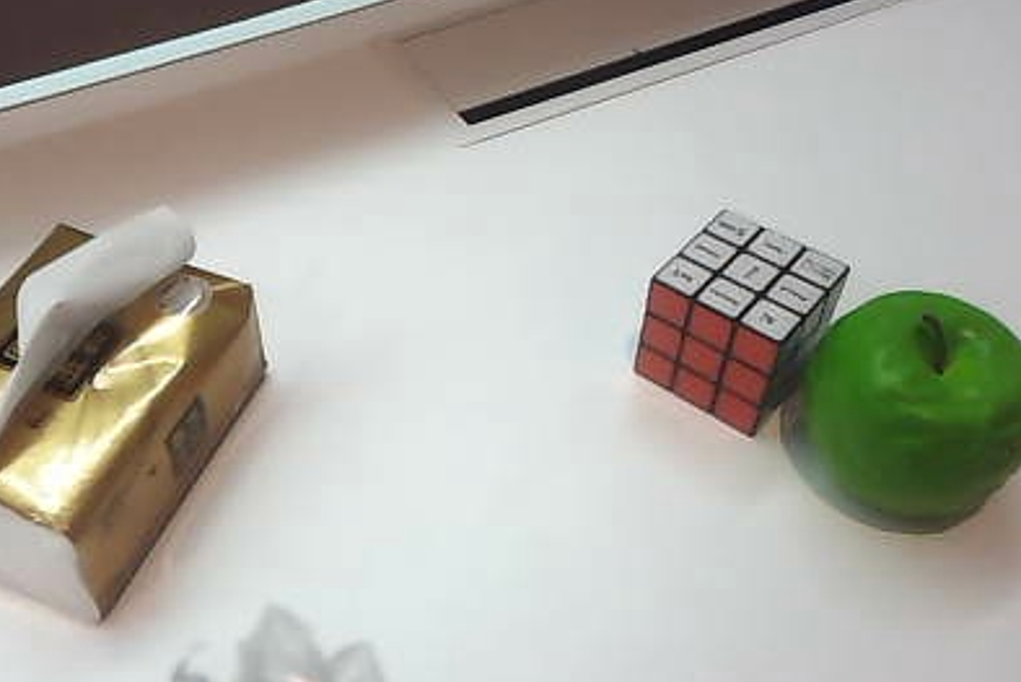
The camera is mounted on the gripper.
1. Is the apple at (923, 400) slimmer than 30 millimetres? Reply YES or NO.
NO
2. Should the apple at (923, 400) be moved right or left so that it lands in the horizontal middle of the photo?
left
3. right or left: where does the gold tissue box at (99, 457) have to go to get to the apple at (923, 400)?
right
